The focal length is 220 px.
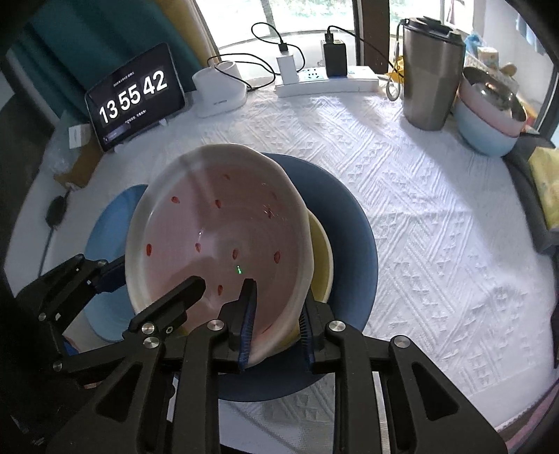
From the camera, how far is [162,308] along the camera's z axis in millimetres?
95

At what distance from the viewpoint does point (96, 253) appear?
23.1 centimetres

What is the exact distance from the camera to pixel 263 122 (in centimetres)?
30.1

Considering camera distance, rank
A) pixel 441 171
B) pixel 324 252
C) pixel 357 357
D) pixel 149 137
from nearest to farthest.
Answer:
pixel 357 357
pixel 324 252
pixel 441 171
pixel 149 137

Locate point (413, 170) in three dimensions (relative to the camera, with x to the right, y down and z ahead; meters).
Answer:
(0.163, -0.068, 0.212)

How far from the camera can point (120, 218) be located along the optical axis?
0.247 m

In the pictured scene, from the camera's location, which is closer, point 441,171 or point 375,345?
point 375,345

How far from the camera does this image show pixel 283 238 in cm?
12.5

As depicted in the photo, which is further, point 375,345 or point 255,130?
point 255,130

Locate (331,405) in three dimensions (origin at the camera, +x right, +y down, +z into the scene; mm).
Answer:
(46, 149, 130)

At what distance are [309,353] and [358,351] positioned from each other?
0.71 inches

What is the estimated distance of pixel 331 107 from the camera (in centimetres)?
29.1

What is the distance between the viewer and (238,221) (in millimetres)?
143

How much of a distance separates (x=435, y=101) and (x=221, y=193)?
0.944ft

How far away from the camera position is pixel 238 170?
0.120 meters

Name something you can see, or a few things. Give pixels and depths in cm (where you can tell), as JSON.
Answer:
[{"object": "power strip", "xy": [325, 82], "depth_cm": 29.6}, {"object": "steel tumbler", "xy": [432, 70]}, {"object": "yellow dish", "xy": [321, 251], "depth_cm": 11.6}, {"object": "tablet clock", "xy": [135, 94], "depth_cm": 31.8}, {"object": "dark blue plate", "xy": [349, 224], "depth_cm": 12.0}, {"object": "white holder", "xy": [218, 91], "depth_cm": 33.2}]

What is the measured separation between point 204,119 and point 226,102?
0.166 feet

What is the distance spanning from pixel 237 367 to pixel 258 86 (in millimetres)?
444
